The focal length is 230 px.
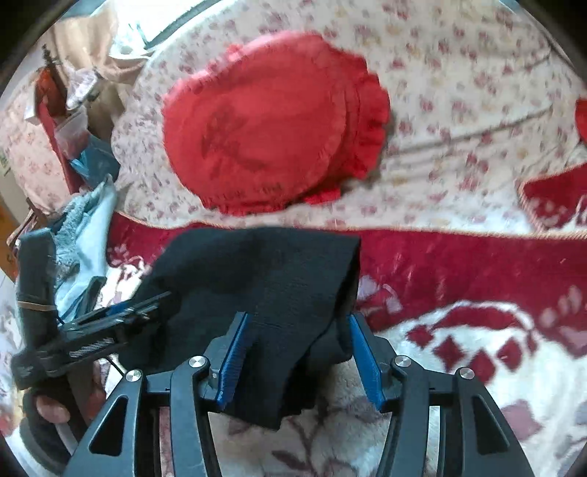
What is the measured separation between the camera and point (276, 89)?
9.49 inches

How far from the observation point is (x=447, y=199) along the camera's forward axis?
29.3 cm

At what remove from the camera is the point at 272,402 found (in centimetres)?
10.2

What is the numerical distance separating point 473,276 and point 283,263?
0.165 meters

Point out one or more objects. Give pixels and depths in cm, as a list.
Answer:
- pants (257, 279): 15.8 cm

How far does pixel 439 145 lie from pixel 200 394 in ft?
1.341

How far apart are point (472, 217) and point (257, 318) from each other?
29.9 cm

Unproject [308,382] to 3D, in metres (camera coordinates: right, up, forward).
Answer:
(0.008, -0.079, 0.132)

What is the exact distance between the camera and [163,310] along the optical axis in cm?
16.1

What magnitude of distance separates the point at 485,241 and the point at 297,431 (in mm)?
242

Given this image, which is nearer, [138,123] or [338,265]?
[338,265]

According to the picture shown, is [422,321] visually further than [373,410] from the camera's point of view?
Yes

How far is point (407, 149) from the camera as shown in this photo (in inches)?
11.78

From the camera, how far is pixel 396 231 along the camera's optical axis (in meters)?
0.219

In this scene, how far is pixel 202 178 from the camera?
1.189 ft

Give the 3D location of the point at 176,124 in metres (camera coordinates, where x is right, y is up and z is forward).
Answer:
(-0.217, 0.248, 0.315)

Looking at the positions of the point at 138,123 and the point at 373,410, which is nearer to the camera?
the point at 373,410

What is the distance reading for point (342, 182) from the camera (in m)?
0.361
